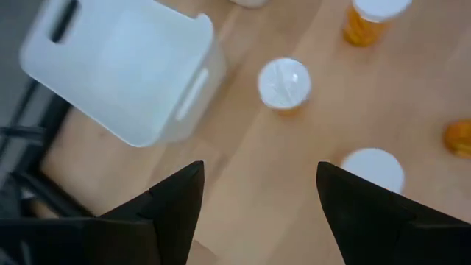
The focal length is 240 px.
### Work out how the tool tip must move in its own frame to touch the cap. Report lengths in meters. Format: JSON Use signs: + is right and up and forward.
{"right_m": 0.029, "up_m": 0.027, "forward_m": 0.110}

